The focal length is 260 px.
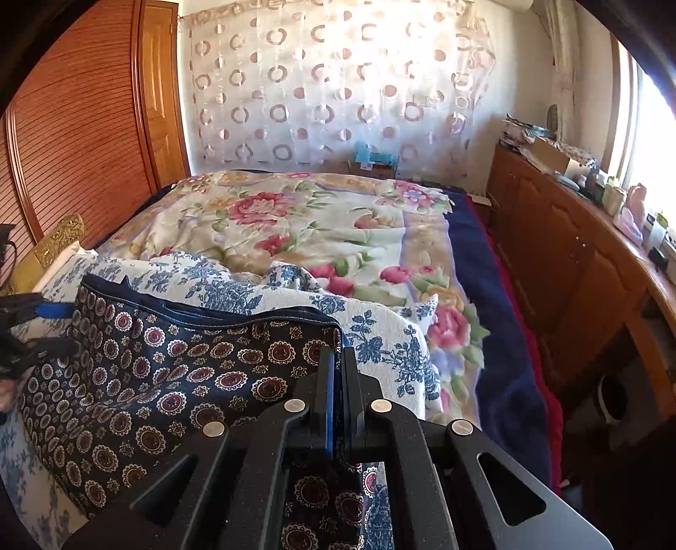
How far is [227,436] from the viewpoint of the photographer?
0.065 meters

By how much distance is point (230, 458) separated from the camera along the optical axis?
6.1cm

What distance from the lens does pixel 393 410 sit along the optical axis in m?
0.075

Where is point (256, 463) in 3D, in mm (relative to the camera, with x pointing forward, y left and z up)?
(54, 20, -44)

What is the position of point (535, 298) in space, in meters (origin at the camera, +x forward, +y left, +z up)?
(0.904, -0.865, -0.041)

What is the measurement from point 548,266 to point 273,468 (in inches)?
47.20

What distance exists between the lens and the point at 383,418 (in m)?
0.072

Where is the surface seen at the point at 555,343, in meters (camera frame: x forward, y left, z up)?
(0.754, -0.866, -0.212)

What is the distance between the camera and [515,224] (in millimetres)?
1058

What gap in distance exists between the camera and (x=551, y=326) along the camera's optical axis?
2.582ft

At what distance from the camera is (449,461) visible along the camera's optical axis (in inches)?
2.34

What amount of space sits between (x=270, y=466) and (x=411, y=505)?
1.37 inches

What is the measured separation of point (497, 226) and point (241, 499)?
151.4 centimetres

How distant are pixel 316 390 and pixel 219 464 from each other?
0.042 meters

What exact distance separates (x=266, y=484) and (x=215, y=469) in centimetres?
1.6

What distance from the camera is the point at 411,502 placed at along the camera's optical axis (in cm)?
4.1

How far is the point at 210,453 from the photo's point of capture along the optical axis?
5.6 cm

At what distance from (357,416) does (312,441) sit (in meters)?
0.016
